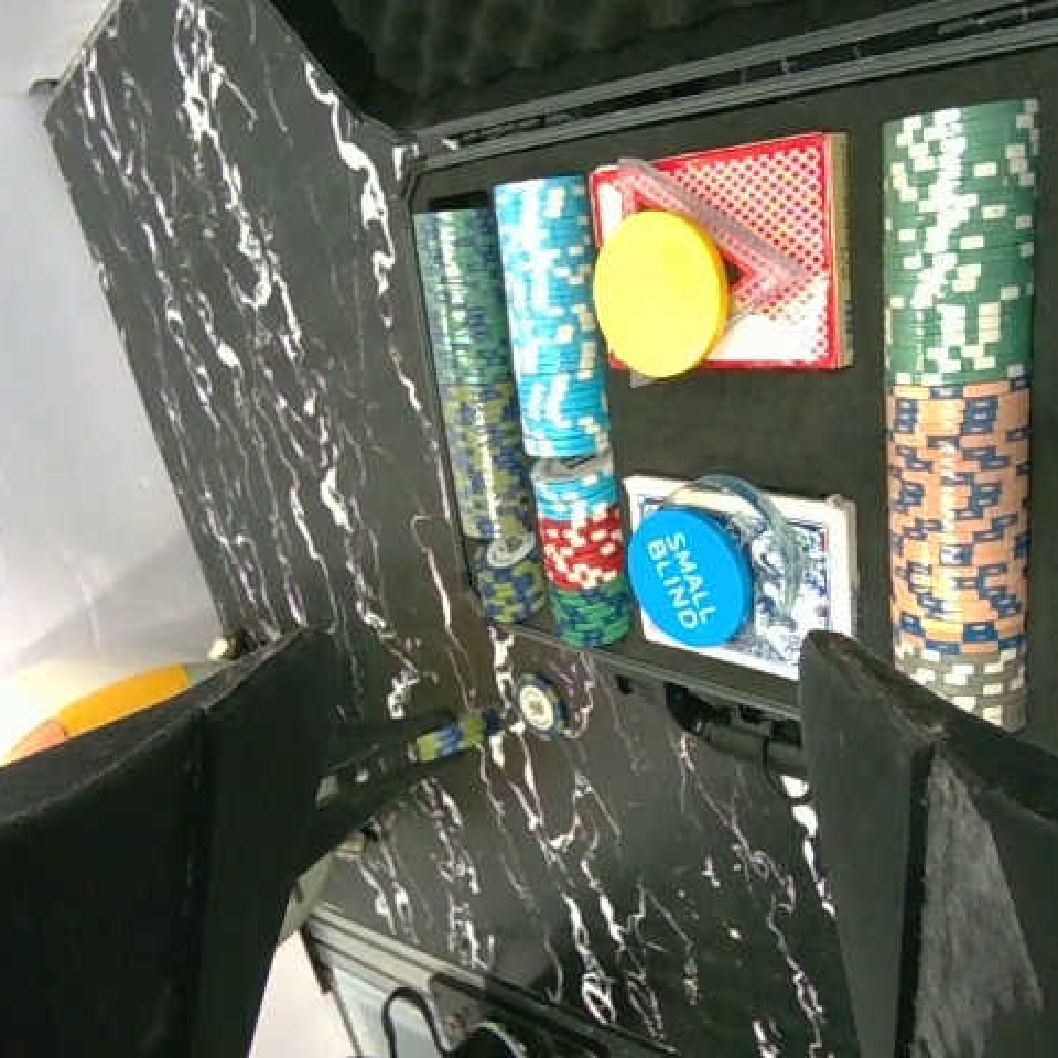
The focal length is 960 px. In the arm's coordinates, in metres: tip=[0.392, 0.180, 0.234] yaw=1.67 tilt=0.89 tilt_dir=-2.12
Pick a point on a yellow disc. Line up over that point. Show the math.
Yellow disc: pixel (662, 296)
Where the gripper would land: (976, 452)
Gap right in the image ≈ -0.098 m
Gap up in the image ≈ 0.031 m
Image right, in the arm's axes = (cos(yaw), sin(yaw)) = (cos(1.67), sin(1.67)) = (-0.099, 0.995)
Image up, in the arm's axes = (-sin(yaw), cos(yaw)) = (-0.995, -0.099)
Move = gap right · image right + gap up · image up = -0.098 · (-0.099, 0.995) + 0.031 · (-0.995, -0.099) = (-0.021, -0.101) m
Goal = tip + move = (0.392, 0.180) + (-0.021, -0.101) = (0.371, 0.079) m
Length of the move = √((-0.021)² + (-0.101)²) = 0.103 m
Lined up to begin with (within 0.02 m)? 0.103 ≥ 0.02, so no
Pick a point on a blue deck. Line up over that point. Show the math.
Blue deck: pixel (801, 563)
Where the gripper would land: (976, 452)
Gap right in the image ≈ -0.055 m
Gap up in the image ≈ -0.051 m
Image right, in the arm's axes = (cos(yaw), sin(yaw)) = (cos(1.67), sin(1.67)) = (-0.099, 0.995)
Image up, in the arm's axes = (-sin(yaw), cos(yaw)) = (-0.995, -0.099)
Move = gap right · image right + gap up · image up = -0.055 · (-0.099, 0.995) + (-0.051) · (-0.995, -0.099) = (0.056, -0.050) m
Goal = tip + move = (0.392, 0.180) + (0.056, -0.050) = (0.448, 0.130) m
Length of the move = √(0.056² + (-0.050)²) = 0.075 m
Lined up to begin with (within 0.02 m)? 0.075 ≥ 0.02, so no
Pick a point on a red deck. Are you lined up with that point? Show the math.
Red deck: pixel (774, 221)
Where the gripper would land: (976, 452)
Gap right in the image ≈ -0.070 m
Gap up in the image ≈ 0.054 m
Image right, in the arm's axes = (cos(yaw), sin(yaw)) = (cos(1.67), sin(1.67)) = (-0.099, 0.995)
Image up, in the arm's axes = (-sin(yaw), cos(yaw)) = (-0.995, -0.099)
Move = gap right · image right + gap up · image up = -0.070 · (-0.099, 0.995) + 0.054 · (-0.995, -0.099) = (-0.047, -0.075) m
Goal = tip + move = (0.392, 0.180) + (-0.047, -0.075) = (0.345, 0.105) m
Length of the move = √((-0.047)² + (-0.075)²) = 0.089 m
Lined up (within 0.02 m)? 0.089 ≥ 0.02, so no
